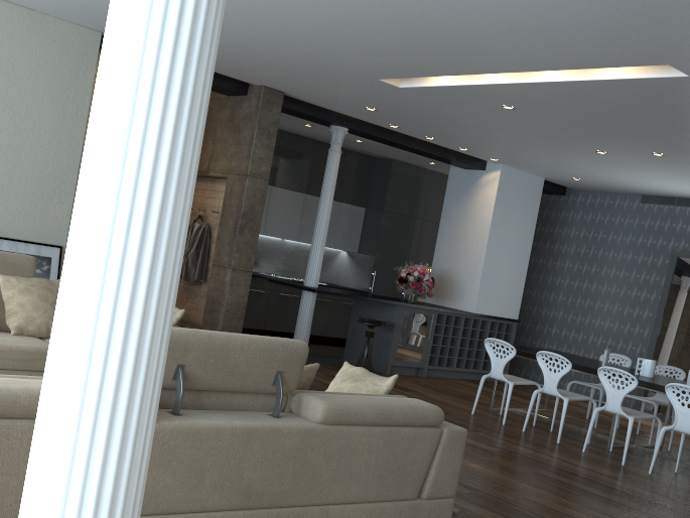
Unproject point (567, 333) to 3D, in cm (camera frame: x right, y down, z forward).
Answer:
(330, 109, 1301)

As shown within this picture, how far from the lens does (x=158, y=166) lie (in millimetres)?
1339

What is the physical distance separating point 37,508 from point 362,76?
7151mm

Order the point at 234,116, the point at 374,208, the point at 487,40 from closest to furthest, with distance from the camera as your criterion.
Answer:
1. the point at 487,40
2. the point at 234,116
3. the point at 374,208

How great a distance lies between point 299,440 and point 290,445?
51mm

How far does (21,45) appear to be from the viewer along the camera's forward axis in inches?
321

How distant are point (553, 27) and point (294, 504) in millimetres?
3339

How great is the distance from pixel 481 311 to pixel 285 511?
334 inches

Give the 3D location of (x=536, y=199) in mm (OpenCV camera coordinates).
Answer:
(2719, -853, 12588)

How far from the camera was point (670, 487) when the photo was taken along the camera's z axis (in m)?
7.03

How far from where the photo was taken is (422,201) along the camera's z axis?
14314mm

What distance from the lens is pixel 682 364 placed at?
446 inches

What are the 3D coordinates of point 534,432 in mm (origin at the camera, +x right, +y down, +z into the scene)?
(1865, 1712, 8628)

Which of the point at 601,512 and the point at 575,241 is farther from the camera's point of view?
the point at 575,241

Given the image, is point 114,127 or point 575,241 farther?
point 575,241

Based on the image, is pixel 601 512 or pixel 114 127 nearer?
pixel 114 127

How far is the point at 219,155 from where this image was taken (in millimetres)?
10185

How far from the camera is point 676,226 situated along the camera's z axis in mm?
11872

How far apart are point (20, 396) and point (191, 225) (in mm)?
7317

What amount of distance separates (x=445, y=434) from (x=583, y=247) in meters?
9.05

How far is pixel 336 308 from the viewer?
13.5m

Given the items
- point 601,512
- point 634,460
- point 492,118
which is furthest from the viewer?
point 492,118

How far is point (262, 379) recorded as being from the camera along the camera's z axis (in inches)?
159
